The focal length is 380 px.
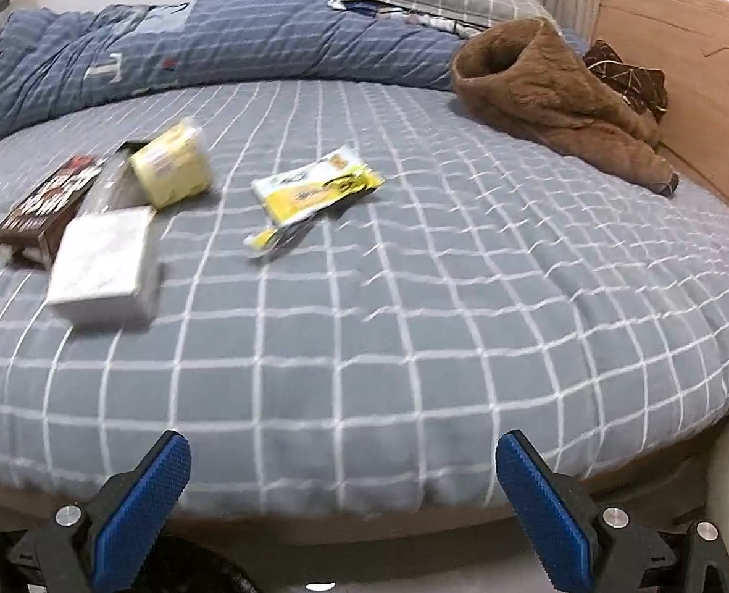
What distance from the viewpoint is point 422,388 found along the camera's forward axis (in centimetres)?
22.1

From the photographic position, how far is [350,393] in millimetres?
215

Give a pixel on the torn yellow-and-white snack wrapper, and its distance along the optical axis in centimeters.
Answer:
(316,192), 34.8 centimeters

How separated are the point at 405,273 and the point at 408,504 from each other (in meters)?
0.17

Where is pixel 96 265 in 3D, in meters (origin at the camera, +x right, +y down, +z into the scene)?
(-0.172, -0.024, 0.202)

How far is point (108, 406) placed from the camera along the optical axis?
0.18 metres

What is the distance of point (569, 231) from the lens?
363 millimetres

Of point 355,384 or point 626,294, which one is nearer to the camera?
point 355,384

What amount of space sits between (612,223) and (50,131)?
1.18m

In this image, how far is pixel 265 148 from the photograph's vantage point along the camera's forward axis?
0.47 metres

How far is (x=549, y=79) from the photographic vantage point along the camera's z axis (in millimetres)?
540

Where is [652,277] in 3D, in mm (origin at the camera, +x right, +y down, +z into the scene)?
(307, -28, 321)

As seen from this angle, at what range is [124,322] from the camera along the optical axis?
219 mm

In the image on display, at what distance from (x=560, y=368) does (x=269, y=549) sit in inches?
22.60

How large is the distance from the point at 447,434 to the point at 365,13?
1.03m

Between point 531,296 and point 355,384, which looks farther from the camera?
point 531,296

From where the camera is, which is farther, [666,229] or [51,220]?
[666,229]

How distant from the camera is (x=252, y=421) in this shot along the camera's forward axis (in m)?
0.20
